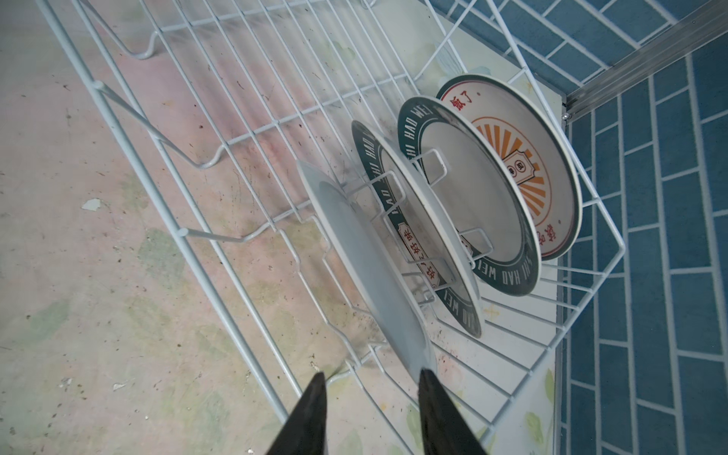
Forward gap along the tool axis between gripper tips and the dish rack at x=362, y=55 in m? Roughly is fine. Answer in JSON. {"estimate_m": 0.33}
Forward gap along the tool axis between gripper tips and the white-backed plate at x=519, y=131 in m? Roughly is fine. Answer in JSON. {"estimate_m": 0.14}
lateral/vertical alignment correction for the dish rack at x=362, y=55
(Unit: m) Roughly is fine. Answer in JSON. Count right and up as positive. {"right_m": -0.01, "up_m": 0.14}
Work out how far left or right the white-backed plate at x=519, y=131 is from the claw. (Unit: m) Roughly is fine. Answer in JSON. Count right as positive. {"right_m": 0.11}
